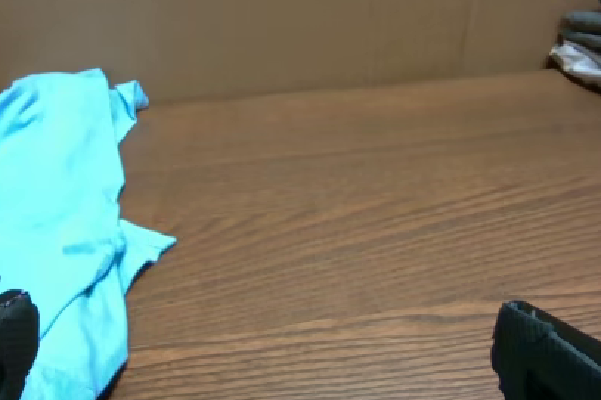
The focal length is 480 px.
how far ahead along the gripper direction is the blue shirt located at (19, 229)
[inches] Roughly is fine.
Approx. 9 in
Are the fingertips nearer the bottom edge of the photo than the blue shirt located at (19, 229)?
Yes
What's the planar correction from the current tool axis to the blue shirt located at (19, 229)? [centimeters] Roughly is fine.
Left: 19 cm, down: 15 cm
